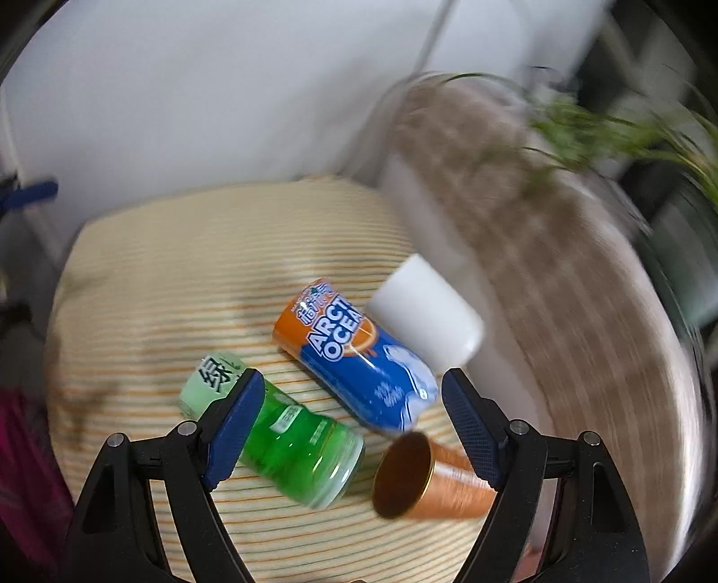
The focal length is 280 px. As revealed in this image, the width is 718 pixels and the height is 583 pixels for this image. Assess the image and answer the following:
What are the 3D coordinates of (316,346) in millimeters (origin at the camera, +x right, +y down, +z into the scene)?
(-25, 32, 181)

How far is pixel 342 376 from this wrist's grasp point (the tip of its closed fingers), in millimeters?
53

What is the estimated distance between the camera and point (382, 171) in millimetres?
406

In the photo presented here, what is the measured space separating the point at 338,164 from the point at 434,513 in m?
0.455

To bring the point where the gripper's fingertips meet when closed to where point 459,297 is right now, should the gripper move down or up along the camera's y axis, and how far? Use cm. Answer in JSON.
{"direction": "up", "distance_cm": 3.7}

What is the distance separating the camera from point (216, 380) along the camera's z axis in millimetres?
146

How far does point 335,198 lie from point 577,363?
0.326 metres

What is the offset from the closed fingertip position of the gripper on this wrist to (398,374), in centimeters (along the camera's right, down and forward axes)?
(2.8, 1.4, 4.6)

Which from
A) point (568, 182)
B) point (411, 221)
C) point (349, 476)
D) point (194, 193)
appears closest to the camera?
point (349, 476)

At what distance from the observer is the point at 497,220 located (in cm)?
23.1

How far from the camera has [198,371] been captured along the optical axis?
0.145m

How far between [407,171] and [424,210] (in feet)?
0.225

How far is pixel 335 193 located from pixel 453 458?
327 millimetres

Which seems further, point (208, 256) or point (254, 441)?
point (208, 256)

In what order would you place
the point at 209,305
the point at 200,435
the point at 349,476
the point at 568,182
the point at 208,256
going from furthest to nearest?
the point at 208,256
the point at 209,305
the point at 568,182
the point at 349,476
the point at 200,435

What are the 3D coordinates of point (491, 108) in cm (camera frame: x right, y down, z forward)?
(14.0, -19.4, 20.7)

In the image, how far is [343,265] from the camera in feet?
0.944

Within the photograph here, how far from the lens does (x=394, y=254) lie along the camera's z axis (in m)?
0.317

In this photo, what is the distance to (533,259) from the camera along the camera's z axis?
0.660 feet

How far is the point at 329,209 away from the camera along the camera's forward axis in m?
0.327

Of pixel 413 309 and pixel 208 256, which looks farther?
pixel 208 256

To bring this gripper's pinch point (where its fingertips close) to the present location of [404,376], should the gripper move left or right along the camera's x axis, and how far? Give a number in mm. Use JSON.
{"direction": "right", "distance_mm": 32}

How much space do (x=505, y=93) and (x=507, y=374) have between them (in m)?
0.416

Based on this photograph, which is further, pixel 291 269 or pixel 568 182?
pixel 291 269

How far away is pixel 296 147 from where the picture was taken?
0.357 metres

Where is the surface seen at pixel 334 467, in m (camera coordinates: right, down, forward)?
(-0.011, 0.094, 0.132)

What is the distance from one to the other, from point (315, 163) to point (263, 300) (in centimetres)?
26.2
